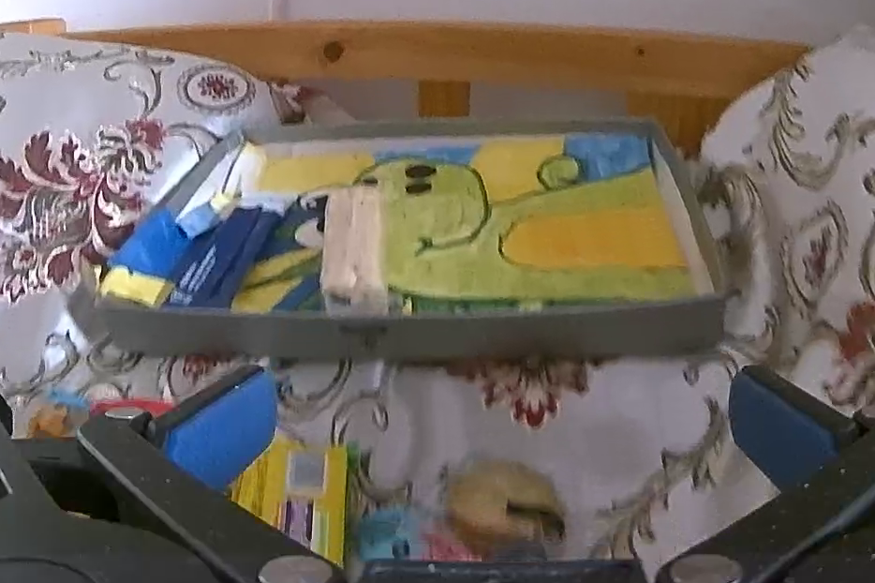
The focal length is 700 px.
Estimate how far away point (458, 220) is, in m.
0.48
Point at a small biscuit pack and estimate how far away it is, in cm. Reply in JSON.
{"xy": [505, 504], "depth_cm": 26.9}
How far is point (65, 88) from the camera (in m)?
0.50
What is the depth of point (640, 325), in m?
0.33
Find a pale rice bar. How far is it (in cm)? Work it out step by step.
Pixel: (355, 256)
Endpoints: (323, 253), (383, 248)
Size in pixels = √((383 - 323)² + (253 - 248)²) = 60 px
Real size ≈ 3.5 cm
Depth = focal length × real size / size in pixels = 700 × 3.5 / 60 = 40.8 cm
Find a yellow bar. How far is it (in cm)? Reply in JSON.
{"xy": [299, 490], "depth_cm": 27.0}
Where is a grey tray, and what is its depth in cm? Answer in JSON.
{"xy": [402, 336], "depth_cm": 34.1}
